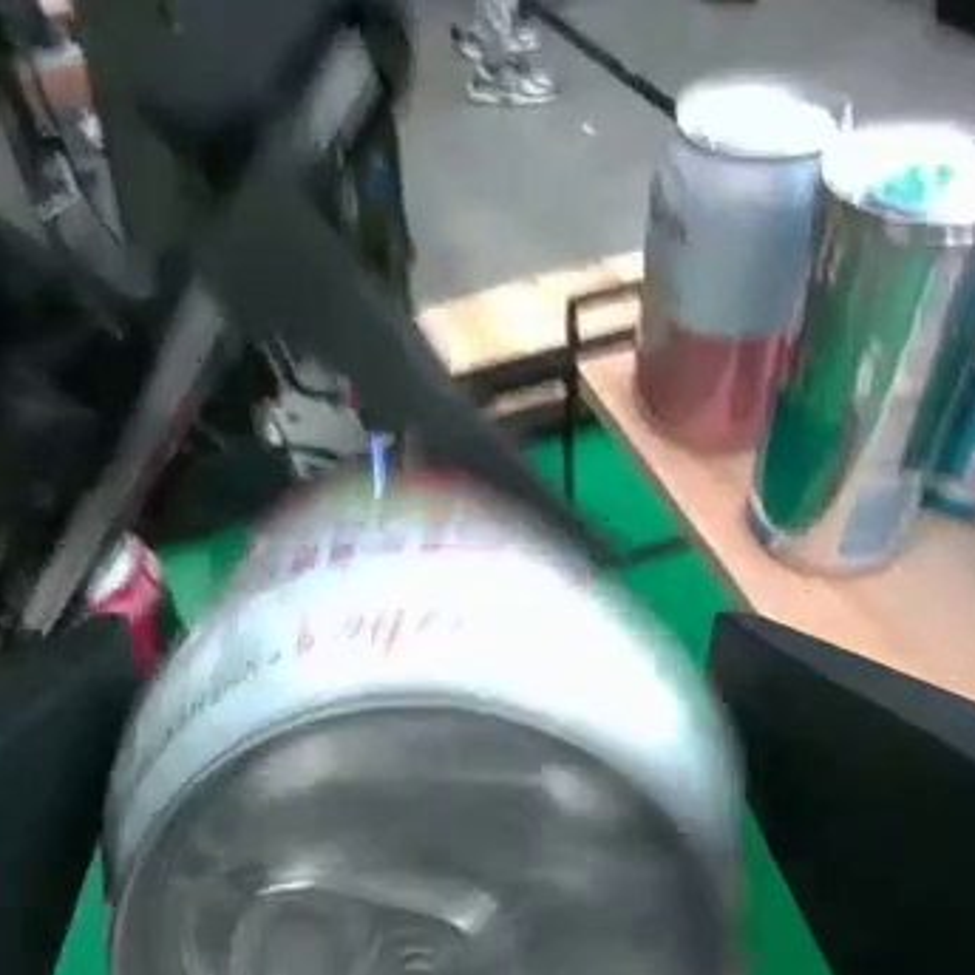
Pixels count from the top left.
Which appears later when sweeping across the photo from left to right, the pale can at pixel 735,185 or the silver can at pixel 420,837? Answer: The pale can
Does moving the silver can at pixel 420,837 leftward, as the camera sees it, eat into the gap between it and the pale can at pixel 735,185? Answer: No
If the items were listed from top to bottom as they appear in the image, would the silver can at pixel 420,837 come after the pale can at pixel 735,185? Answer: Yes
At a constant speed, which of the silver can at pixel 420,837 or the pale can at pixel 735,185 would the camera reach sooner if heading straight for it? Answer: The silver can
